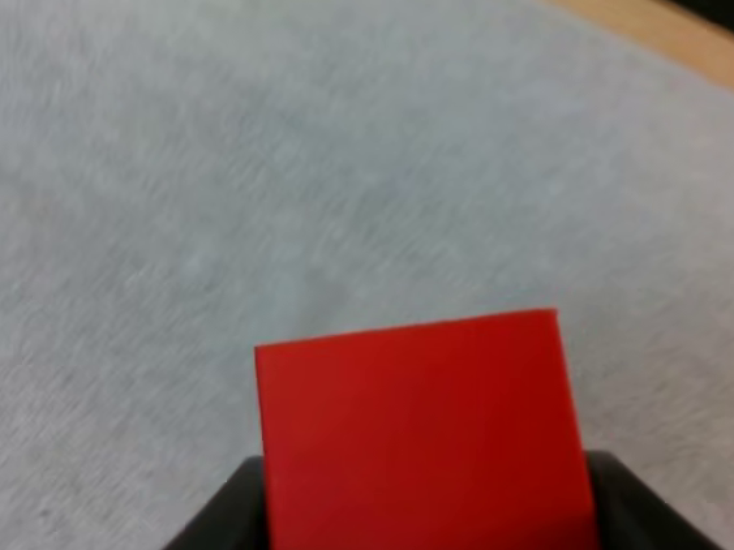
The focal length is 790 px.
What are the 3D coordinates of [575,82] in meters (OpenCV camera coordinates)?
(0.106, -0.098, 0.406)

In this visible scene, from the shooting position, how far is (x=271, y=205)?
37.9 cm

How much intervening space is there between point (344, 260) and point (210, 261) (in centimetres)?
6.2

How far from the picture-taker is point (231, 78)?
411 millimetres

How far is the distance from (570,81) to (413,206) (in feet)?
0.357

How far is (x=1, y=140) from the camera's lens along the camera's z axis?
0.397 metres

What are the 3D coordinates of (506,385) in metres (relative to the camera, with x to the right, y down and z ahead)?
(0.018, 0.014, 0.104)

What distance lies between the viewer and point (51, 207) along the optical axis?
0.380 metres

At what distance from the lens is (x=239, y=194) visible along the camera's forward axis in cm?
38.2

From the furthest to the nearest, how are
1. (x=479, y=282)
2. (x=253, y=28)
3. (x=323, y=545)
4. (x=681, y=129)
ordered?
1. (x=253, y=28)
2. (x=681, y=129)
3. (x=479, y=282)
4. (x=323, y=545)

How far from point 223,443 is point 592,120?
0.772 feet

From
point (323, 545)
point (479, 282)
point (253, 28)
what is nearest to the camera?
point (323, 545)

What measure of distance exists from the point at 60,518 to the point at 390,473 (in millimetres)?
264

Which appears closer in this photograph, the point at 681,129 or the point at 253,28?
the point at 681,129

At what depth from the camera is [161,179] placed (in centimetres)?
38.6

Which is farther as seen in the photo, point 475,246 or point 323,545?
point 475,246

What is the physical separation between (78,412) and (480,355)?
275 millimetres

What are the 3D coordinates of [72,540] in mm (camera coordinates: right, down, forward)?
(-116, 105, 317)

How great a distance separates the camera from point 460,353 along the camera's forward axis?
4.13 inches

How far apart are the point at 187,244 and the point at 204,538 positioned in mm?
294

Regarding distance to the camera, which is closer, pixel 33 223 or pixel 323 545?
pixel 323 545

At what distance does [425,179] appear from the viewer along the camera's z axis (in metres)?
0.384

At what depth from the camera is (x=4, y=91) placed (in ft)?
1.342
